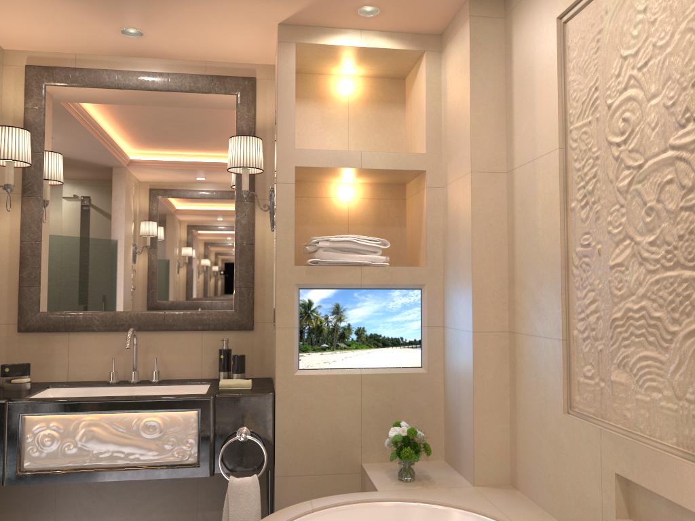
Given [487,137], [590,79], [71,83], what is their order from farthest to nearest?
1. [71,83]
2. [487,137]
3. [590,79]

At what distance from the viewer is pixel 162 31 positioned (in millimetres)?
2783

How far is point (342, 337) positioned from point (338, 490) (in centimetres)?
66

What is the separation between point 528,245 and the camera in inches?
88.0

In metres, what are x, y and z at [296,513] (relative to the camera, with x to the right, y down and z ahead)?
(-0.18, 0.87, 2.06)

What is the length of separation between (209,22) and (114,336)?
1571 millimetres

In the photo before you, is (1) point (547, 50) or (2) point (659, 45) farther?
(1) point (547, 50)

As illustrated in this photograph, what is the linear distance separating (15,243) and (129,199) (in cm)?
58

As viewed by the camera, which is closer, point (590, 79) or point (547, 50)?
point (590, 79)

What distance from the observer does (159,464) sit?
2505mm

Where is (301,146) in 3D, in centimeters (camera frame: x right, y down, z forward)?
(-23, -58, 307)

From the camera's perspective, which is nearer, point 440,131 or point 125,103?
point 440,131

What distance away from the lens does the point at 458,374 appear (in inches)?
100

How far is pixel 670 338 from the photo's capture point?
59.3 inches

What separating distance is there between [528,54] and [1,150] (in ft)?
7.39

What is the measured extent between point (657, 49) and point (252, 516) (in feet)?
7.20

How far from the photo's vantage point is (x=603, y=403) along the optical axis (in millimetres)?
1792

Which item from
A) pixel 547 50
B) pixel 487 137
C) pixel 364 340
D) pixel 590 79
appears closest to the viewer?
pixel 590 79

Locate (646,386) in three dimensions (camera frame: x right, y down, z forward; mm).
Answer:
(791, 333, 1593)

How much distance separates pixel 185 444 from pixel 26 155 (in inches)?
58.0

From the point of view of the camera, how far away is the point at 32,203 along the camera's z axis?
2932 millimetres

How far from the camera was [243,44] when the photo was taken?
2928mm

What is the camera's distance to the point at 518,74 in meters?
2.33
